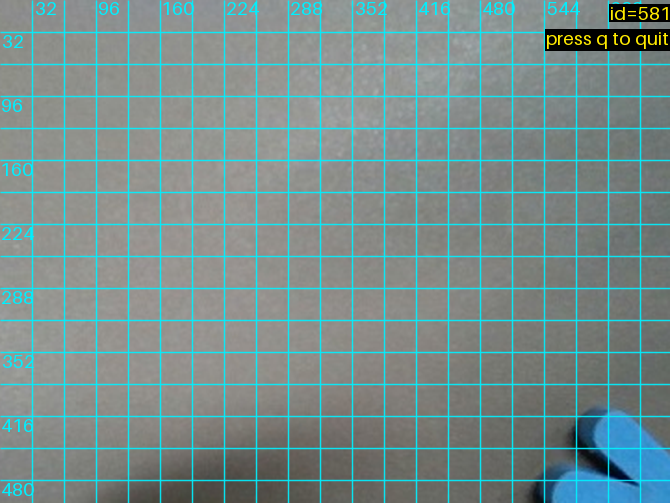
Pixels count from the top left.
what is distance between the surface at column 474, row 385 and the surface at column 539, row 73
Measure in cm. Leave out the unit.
6.6
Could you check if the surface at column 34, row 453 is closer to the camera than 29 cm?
Yes.
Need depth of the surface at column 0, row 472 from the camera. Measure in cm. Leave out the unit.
14.4
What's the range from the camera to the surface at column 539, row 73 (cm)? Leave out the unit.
16.0
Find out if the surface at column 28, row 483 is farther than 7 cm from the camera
Yes.
